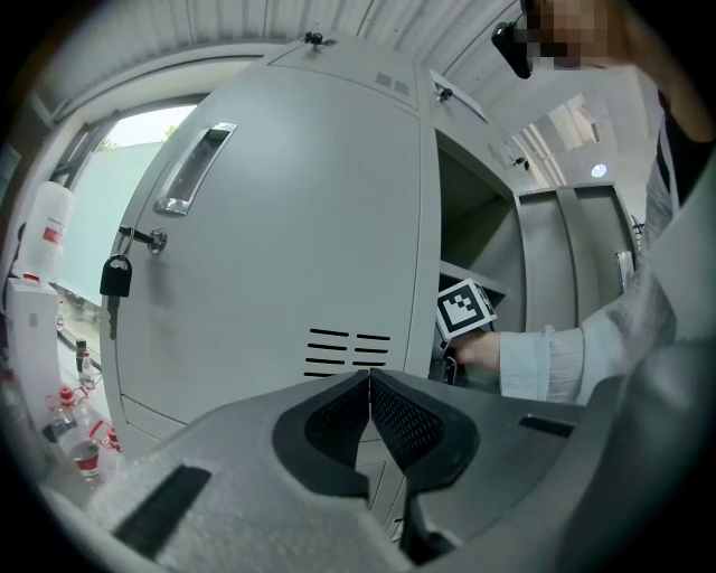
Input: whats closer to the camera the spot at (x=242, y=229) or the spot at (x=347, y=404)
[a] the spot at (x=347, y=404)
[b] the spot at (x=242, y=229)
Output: a
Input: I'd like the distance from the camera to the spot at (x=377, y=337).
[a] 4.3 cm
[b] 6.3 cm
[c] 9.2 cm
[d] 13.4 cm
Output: d
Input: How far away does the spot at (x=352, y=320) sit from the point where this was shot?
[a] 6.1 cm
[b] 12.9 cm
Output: b
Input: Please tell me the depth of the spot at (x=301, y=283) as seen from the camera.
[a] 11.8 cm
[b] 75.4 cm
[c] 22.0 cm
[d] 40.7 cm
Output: a
